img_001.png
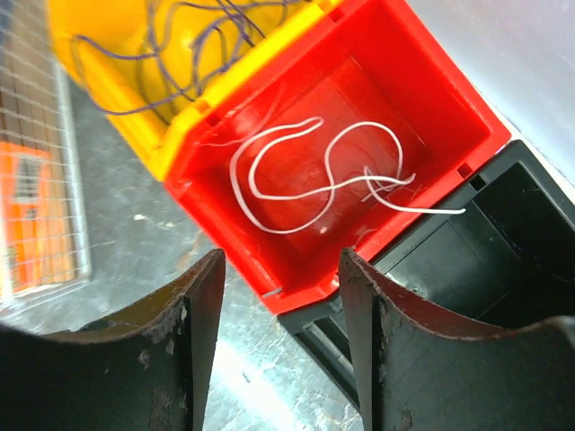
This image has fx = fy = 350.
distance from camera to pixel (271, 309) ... 9in
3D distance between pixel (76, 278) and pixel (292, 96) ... 8in
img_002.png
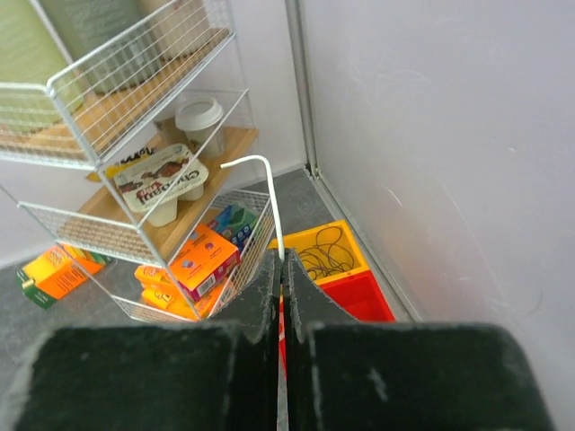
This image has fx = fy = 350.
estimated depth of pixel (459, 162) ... 15in
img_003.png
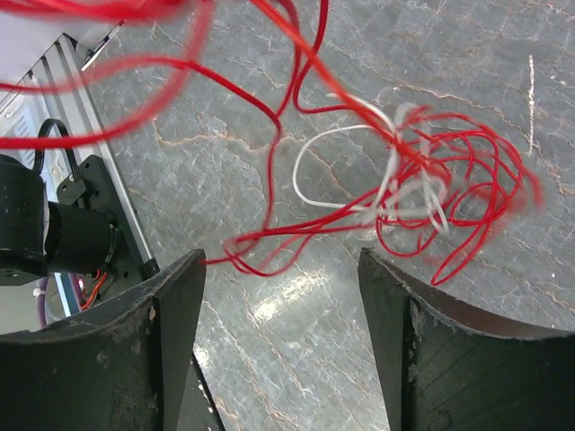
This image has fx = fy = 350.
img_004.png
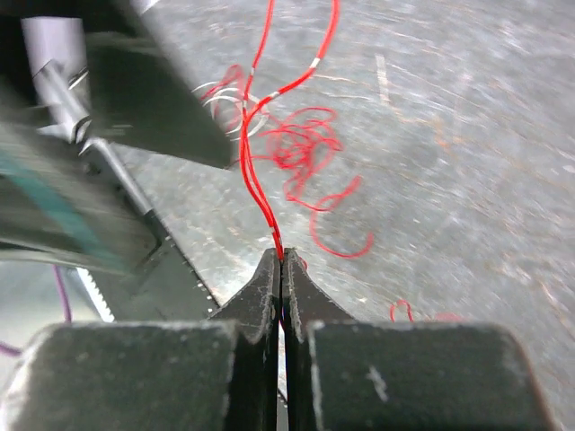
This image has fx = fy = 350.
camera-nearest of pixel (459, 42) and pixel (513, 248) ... pixel (513, 248)
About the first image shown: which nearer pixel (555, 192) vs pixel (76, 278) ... pixel (555, 192)
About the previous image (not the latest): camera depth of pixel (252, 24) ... 13in
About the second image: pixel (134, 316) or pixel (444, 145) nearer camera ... pixel (444, 145)
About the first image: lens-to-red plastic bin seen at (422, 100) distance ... 9in
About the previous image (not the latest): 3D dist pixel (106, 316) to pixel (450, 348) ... 3in
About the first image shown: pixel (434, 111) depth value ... 9in
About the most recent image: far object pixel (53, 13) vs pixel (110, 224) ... pixel (53, 13)
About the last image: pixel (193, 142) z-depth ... 6in
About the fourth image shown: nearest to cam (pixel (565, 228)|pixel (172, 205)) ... pixel (565, 228)
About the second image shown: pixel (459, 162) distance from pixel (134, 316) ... 24in
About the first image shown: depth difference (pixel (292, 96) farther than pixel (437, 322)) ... 7in
